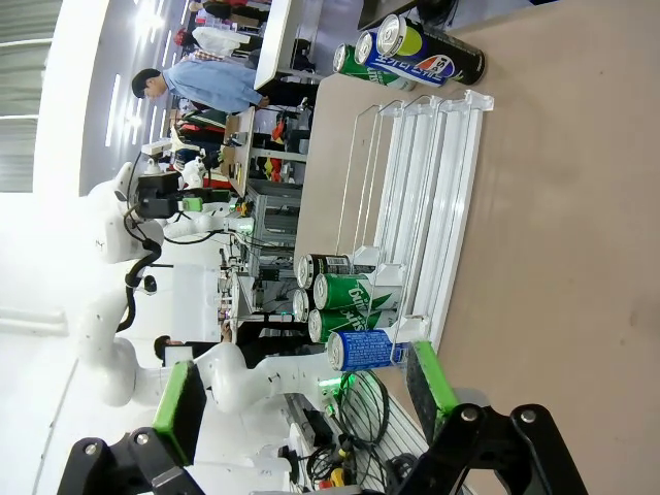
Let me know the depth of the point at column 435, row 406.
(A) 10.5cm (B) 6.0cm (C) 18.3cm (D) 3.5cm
(A)
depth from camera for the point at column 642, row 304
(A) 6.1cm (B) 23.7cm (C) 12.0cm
(B)
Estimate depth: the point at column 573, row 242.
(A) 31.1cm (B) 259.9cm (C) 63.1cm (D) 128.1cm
(A)
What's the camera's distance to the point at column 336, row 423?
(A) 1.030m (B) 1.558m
(A)
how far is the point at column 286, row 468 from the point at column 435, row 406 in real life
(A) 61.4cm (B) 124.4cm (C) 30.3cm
(B)
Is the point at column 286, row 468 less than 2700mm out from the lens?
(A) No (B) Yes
(B)
